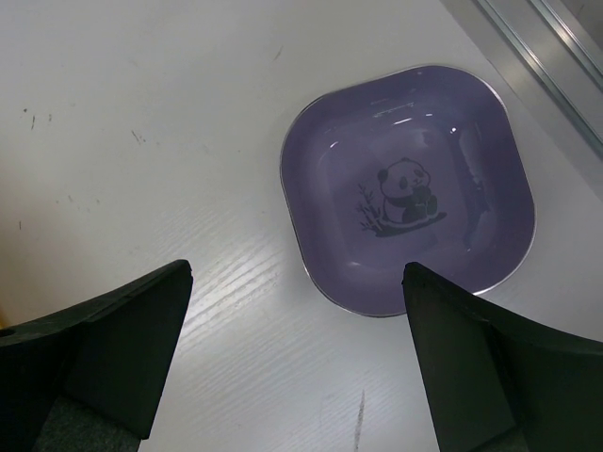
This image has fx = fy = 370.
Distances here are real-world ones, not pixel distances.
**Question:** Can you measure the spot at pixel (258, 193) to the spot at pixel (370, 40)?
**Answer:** 5.3in

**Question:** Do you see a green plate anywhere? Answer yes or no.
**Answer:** no

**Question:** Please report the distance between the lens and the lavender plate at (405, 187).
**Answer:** 10.1in

